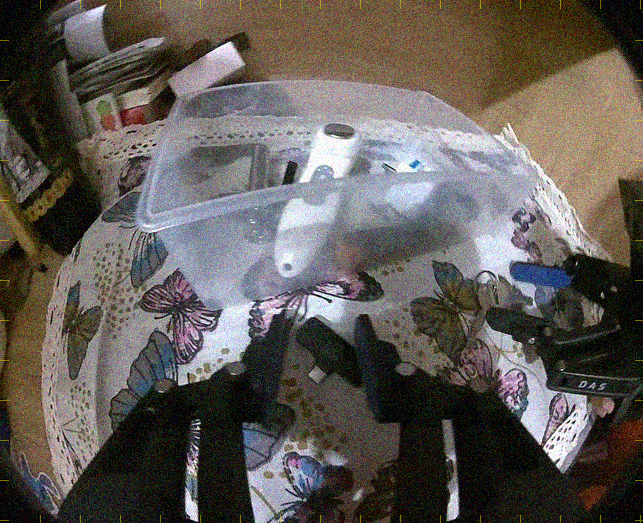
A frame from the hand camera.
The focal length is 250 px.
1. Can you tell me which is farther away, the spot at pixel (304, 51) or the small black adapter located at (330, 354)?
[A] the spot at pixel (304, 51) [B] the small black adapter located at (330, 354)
[A] the spot at pixel (304, 51)
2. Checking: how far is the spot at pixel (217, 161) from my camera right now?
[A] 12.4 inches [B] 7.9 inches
[B] 7.9 inches
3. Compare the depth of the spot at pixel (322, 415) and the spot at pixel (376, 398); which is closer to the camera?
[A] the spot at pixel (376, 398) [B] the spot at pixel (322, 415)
[A] the spot at pixel (376, 398)
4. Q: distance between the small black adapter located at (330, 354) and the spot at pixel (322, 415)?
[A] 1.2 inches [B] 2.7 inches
[A] 1.2 inches
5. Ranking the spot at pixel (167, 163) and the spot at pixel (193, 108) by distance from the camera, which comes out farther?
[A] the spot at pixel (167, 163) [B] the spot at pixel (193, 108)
[B] the spot at pixel (193, 108)
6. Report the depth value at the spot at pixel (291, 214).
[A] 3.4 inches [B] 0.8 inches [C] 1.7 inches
[A] 3.4 inches
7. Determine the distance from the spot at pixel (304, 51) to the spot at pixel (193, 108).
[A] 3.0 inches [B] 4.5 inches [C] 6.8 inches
[C] 6.8 inches
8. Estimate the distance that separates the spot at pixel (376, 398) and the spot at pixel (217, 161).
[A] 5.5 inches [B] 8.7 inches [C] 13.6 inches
[B] 8.7 inches
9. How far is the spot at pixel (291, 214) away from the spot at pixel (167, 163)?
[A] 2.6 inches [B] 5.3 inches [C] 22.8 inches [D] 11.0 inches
[A] 2.6 inches
